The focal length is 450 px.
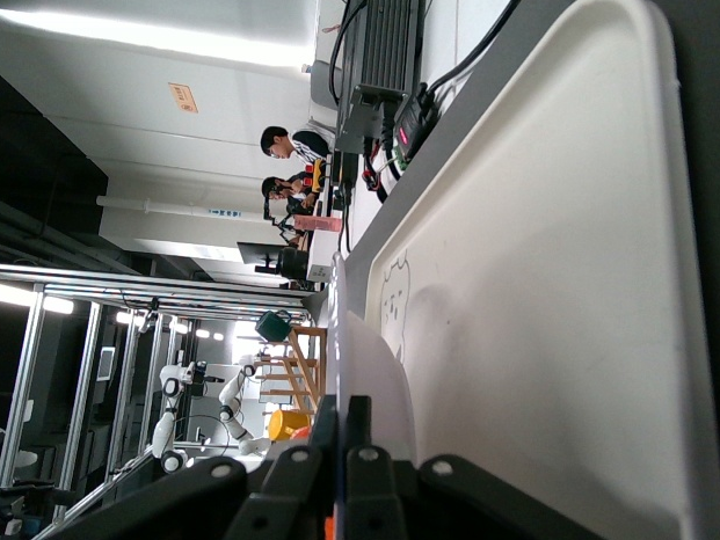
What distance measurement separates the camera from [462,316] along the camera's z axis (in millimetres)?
223

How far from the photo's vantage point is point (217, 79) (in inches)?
137.77

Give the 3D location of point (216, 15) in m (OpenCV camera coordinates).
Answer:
(-0.957, -1.697, 2.978)

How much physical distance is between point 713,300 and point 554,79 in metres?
0.094

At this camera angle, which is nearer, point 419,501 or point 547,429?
point 419,501

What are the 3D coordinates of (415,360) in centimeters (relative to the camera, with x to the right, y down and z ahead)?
(3.7, 6.0, 29.5)

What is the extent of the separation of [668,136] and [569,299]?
5.4 centimetres

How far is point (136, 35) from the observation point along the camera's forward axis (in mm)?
3091

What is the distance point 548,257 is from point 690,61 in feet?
0.218

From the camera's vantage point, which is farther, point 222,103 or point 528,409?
point 222,103

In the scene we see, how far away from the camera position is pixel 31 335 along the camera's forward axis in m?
1.908

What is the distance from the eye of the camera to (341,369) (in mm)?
161

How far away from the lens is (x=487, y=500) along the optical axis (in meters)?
0.098

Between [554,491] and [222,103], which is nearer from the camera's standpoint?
[554,491]

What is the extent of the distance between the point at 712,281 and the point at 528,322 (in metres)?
0.072

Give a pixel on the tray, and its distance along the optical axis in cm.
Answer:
(548, 291), 14.8 cm

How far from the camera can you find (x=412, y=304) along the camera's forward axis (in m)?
0.320

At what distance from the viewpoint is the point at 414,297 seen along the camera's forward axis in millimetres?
315
